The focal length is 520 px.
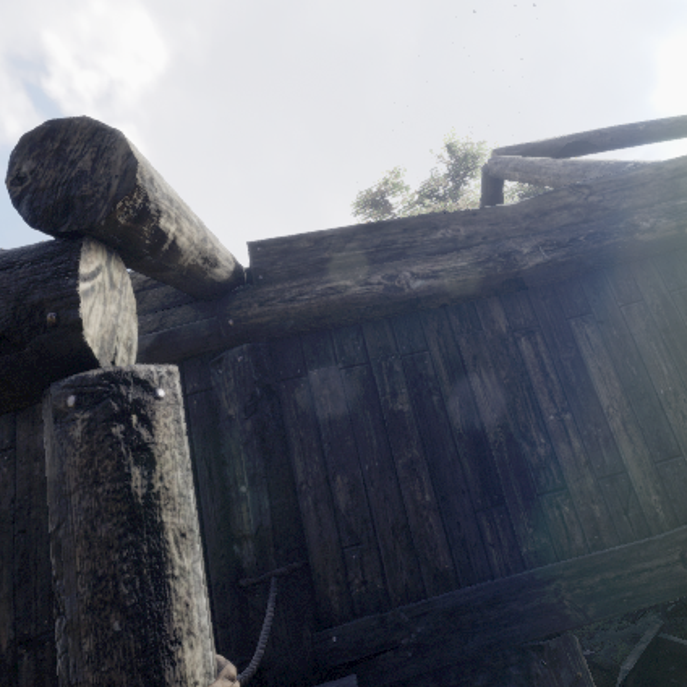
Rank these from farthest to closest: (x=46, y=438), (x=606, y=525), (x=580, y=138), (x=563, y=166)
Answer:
(x=580, y=138), (x=563, y=166), (x=606, y=525), (x=46, y=438)

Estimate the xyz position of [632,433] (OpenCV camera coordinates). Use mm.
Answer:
(2232, 692, 3784)

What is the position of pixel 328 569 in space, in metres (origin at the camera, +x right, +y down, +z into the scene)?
(-0.09, 1.54, 3.63)

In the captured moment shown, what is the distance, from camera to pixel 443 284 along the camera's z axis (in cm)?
408

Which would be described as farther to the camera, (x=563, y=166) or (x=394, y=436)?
(x=563, y=166)

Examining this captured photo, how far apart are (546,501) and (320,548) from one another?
1.66m

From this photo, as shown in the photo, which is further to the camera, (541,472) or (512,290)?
(512,290)

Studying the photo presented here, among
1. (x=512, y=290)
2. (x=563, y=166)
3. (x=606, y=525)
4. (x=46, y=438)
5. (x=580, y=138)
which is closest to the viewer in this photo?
(x=46, y=438)

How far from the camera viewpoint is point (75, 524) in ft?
5.27

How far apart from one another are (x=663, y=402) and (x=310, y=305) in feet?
9.42

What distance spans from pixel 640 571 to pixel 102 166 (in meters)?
4.00

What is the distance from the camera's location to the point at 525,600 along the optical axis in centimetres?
347

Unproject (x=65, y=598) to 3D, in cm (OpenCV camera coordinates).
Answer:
(-76, 71, 158)

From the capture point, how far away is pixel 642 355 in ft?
13.0

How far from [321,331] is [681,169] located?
360 cm

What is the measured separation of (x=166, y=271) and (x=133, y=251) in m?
0.54

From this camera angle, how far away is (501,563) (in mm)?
3580

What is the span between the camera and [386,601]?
11.7 ft

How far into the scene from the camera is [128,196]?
1.86 metres

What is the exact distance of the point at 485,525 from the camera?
366 centimetres

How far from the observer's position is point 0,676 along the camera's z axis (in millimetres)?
3579

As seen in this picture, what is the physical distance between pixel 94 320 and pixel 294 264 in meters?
2.50

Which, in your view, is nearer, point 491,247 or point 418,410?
point 418,410
